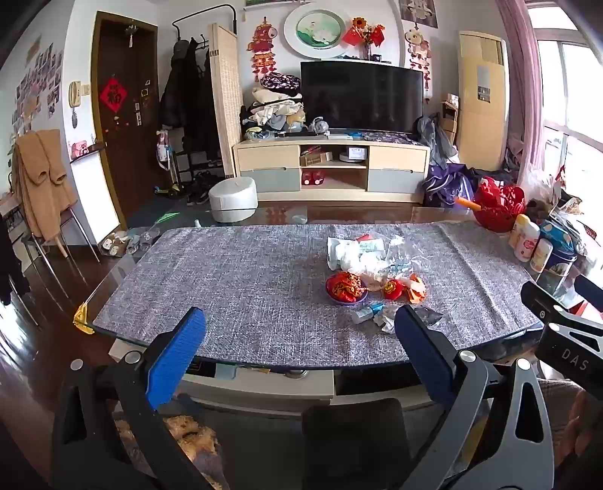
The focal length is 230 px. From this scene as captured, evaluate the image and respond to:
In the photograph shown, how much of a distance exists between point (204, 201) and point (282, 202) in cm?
69.8

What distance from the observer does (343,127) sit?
1793 millimetres

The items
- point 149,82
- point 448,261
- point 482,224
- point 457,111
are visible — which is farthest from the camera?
point 149,82

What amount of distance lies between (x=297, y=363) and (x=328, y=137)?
1.623 meters

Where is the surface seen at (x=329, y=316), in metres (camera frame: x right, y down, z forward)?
(0.043, 0.118, 0.361)

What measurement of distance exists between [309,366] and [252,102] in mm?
2136

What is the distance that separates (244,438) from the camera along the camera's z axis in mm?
448

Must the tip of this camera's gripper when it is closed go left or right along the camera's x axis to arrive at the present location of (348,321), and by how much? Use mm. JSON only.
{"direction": "right", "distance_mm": 74}

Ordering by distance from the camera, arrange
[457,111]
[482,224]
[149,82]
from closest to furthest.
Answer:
[482,224] → [457,111] → [149,82]

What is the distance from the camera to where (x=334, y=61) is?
1500mm

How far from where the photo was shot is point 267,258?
19.89 inches

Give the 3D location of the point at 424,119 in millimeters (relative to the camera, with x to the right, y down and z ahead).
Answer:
(1061, -1081, 1614)

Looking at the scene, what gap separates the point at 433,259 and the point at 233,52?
6.641 feet

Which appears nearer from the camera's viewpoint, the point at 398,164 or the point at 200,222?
the point at 200,222

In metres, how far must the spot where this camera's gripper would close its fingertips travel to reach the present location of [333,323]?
0.241

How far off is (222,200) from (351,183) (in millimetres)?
1012

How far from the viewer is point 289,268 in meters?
0.471

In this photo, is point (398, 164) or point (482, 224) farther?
point (398, 164)

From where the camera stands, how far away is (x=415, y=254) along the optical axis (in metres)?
0.486

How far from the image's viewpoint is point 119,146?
5.015 ft

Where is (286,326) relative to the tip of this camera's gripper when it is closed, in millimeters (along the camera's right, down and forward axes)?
(-24, 95, 216)

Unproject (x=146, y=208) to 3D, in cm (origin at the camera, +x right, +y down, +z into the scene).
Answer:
(-153.1, -34.4, 189.1)

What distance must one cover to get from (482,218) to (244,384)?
0.781 metres

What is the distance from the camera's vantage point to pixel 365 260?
44.4cm

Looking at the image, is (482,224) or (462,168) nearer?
(482,224)

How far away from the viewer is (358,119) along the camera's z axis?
5.748 ft

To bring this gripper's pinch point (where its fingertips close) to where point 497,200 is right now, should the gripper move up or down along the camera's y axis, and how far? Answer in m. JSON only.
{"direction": "up", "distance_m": 0.170}
